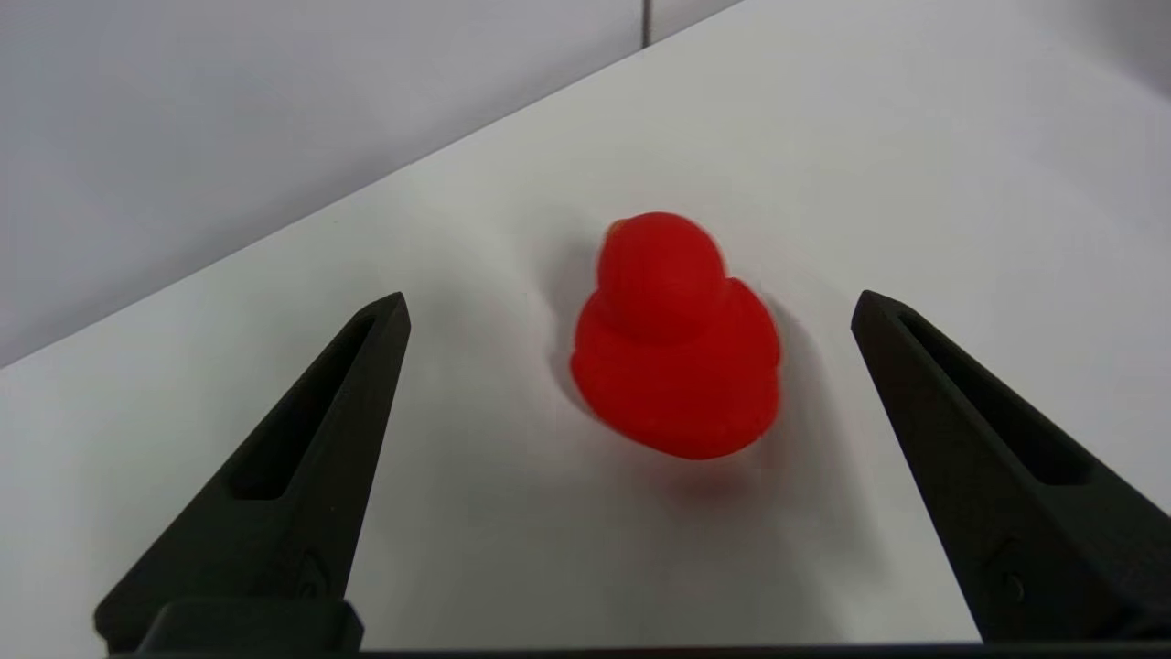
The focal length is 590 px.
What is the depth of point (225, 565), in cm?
6.5
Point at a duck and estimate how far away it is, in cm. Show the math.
Location: (676, 367)
Opposite edges: (650, 448), (717, 246)
Apparent size = √((717 − 650)² + (448 − 246)²) = 213 px
Real size ≈ 4.8 cm
Depth = focal length × real size / apparent size = 590 × 4.8 / 213 = 13.3 cm
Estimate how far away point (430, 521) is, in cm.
13.7
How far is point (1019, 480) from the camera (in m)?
0.075
